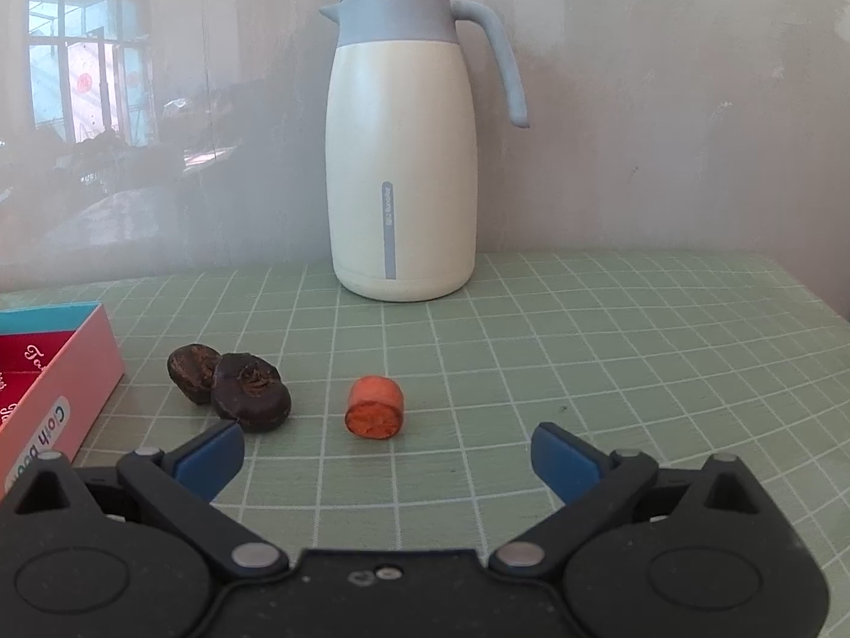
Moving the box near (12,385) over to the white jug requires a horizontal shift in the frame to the right.
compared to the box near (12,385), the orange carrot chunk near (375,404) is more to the right in this shot.
